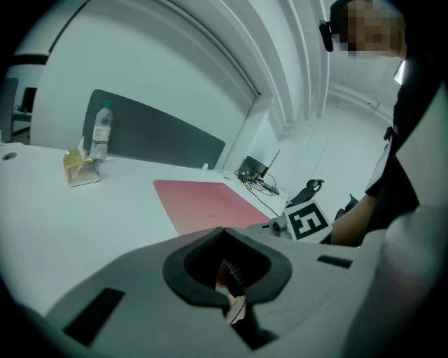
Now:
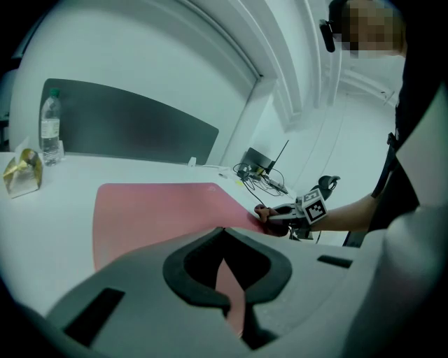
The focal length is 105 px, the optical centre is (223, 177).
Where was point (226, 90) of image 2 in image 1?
[230, 107]
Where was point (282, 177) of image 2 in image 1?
[274, 180]
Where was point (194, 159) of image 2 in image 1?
[206, 164]
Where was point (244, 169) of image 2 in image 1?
[243, 173]
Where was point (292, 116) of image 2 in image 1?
[285, 126]
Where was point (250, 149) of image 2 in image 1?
[248, 157]
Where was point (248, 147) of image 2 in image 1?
[246, 155]
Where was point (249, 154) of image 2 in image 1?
[247, 161]
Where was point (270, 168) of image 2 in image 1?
[264, 173]
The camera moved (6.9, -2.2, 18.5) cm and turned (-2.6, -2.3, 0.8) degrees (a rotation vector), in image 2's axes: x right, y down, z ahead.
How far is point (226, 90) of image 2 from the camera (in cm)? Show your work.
In image 1: (230, 107)
Lens distortion: too large to triangulate
Depth by eye ≈ 74.3 cm
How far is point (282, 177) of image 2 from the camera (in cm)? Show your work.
In image 1: (274, 180)
Lens distortion: small
With the camera's turn undone = (274, 180) rotated by (2.6, 2.3, -0.8) degrees = (279, 174)
Disparity in x = 279 - 282 = -3 px, too small to triangulate
Depth by eye ≈ 163.7 cm
